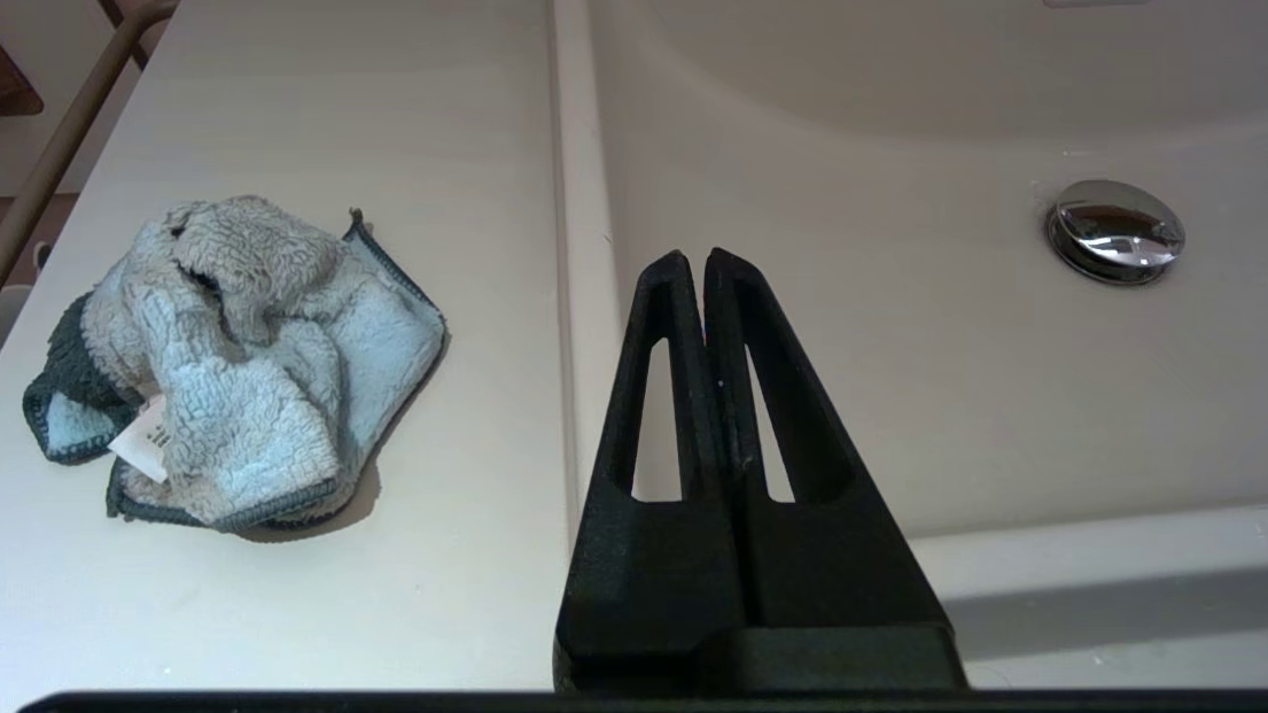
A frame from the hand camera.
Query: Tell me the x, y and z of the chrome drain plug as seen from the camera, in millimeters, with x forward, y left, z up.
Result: [385, -252, 40]
